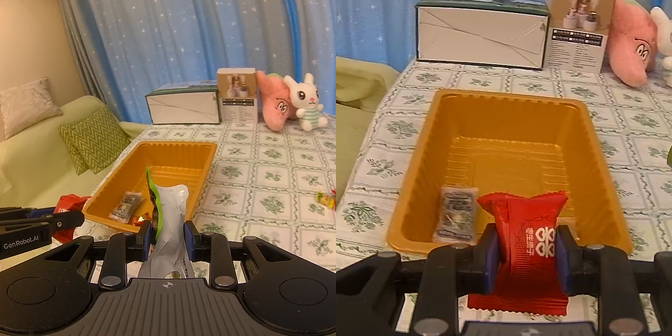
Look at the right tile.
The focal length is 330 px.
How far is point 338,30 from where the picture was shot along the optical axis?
1.139 metres

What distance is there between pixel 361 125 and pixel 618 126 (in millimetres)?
862

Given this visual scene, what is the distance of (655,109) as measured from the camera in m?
0.591

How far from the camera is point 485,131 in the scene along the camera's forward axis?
1.572 ft

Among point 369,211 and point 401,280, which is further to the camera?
point 369,211

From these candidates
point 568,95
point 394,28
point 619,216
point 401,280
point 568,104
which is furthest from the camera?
point 394,28

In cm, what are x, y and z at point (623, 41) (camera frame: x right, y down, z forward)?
(26.1, -27.9, 66.4)

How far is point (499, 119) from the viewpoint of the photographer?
0.471m

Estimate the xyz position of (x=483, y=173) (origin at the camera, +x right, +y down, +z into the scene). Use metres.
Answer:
(-0.027, 0.007, 0.432)

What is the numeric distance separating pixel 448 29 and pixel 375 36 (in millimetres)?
672

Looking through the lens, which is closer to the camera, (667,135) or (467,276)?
(467,276)

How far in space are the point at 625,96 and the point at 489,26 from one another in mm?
307

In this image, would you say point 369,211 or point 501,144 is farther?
point 501,144

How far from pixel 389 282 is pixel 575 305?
251mm

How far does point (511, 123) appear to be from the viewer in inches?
18.66

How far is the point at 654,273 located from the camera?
0.291ft

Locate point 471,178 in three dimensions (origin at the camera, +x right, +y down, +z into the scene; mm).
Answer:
(-41, 14, 422)

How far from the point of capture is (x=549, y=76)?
66.5 centimetres

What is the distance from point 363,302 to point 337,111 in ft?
3.963

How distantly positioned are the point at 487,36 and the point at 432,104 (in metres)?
0.287

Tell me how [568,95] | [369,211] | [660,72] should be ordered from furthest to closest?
[660,72], [568,95], [369,211]

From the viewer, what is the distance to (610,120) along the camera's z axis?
548mm

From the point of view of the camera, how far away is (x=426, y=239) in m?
0.315
